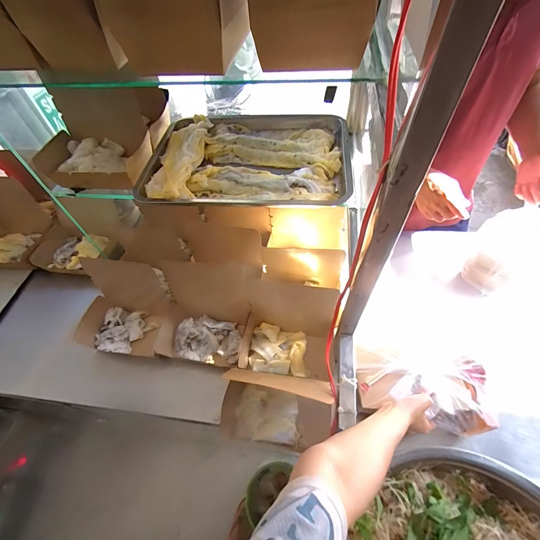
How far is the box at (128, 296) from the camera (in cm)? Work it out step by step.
Endpoints: (127, 261), (127, 353)
True size ≈ 20.5 cm
Size in pixels = 353 - 261 = 92 px
Focal length ≈ 290 px
Depth = focal length × true size / size in pixels = 290 × 20.5 / 92 = 64.6 cm
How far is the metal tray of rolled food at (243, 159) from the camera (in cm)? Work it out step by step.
Endpoints: (145, 168), (352, 168)
True size ≈ 41.0 cm
Size in pixels = 352 - 145 = 207 px
Depth = focal length × true size / size in pixels = 290 × 41.0 / 207 = 57.4 cm
